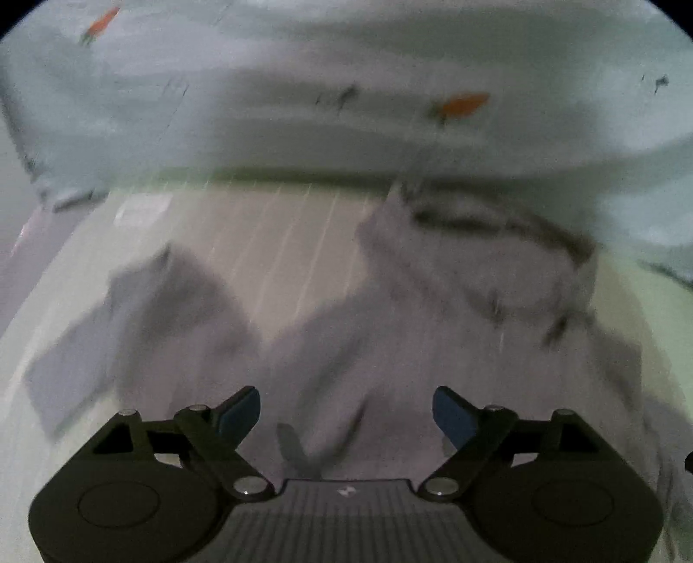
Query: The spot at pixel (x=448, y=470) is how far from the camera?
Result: 2.6 inches.
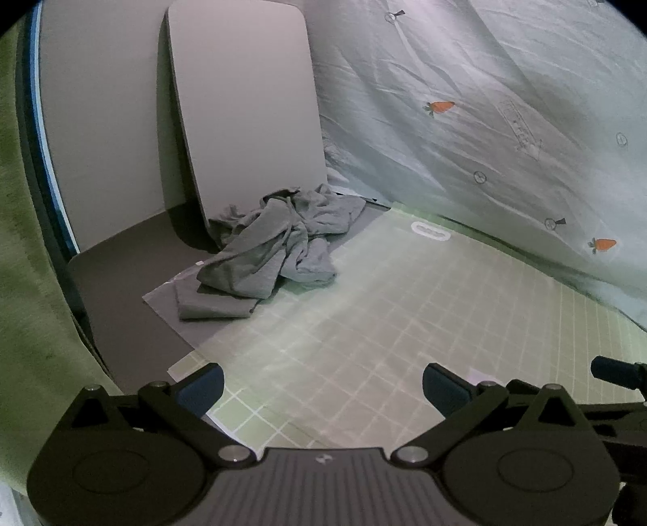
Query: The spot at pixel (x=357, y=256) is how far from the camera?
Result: 22.6 inches.
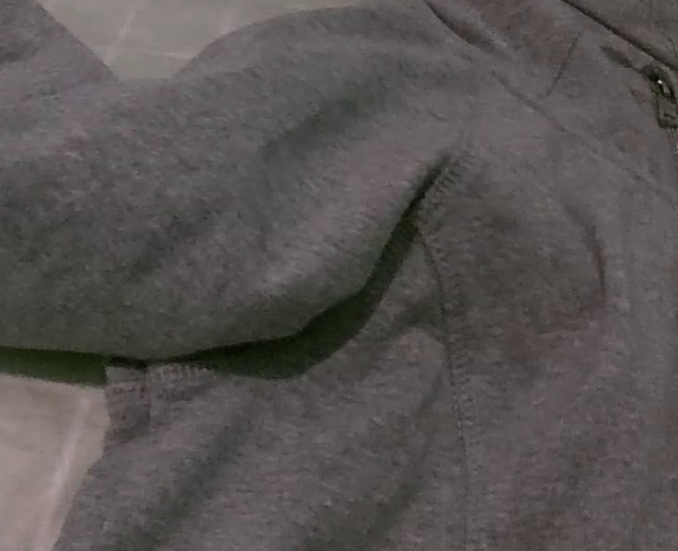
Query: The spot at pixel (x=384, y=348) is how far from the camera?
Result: 6.3 inches.
